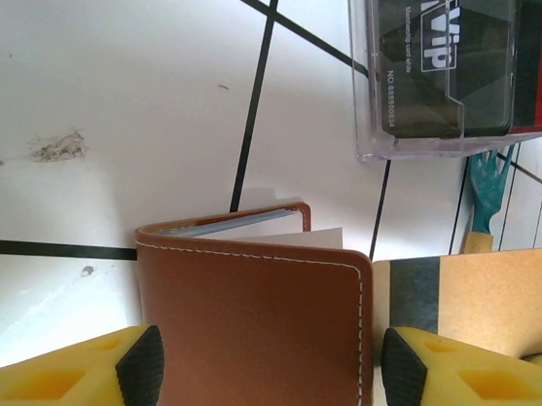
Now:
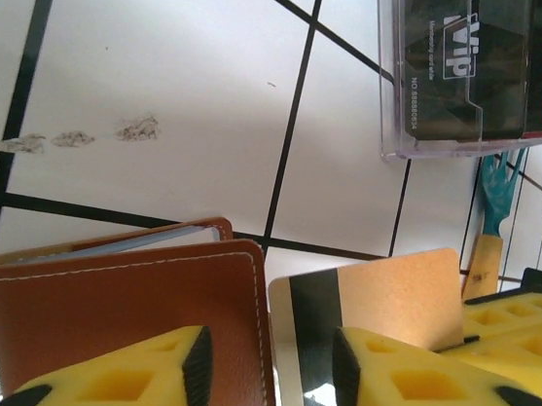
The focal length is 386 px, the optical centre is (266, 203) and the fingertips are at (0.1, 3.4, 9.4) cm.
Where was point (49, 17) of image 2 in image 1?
out of view
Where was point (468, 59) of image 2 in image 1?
[448, 50]
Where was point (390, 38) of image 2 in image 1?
[363, 28]
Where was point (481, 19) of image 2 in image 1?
[461, 5]
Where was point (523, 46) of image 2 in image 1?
[509, 33]
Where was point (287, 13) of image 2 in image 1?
[241, 4]
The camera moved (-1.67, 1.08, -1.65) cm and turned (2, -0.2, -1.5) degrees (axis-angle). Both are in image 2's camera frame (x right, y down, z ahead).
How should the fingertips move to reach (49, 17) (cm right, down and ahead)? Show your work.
Match in image 1: out of view, so can't triangulate
Depth ≈ 10.8 cm
Right of the camera ≈ -6.2 cm
Down from the camera ≈ -5.3 cm
Offset = (right, down, depth) − fingertips = (-6.2, -5.3, 10.8) − (0.1, 3.4, 9.4) = (-6.3, -8.7, 1.4) cm
Between the fingers? no
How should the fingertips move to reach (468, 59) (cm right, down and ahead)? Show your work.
Match in image 1: (448, 50)
Lens distortion: small
Without the rotation = (448, 50) rotated by (-2, 0.2, 1.5) degrees = (451, 70)
Parallax in x = 451 − 468 = -17 px
Pixels from centre = 451 − 266 = 185 px
Depth = (focal length × move right − pixels from centre × move ahead) / parallax = (386 × (-1.67) − 185 × (-1.65)) / (-17) = (-644.62 − (-305.25)) / (-17) = -339.37 / (-17) = 20.0 cm
Right of the camera = (x − centre x) × depth / focal length = (468 − 266) × 20.0 / 386 = 10.5 cm
Down from the camera = (y − centre y) × depth / focal length = (59 − 203) × 20.0 / 386 = -7.5 cm
Offset = (right, down, depth) − fingertips = (10.5, -7.5, 20.0) − (0.1, 3.4, 9.4) = (10.4, -10.9, 10.6) cm
Between the fingers? no
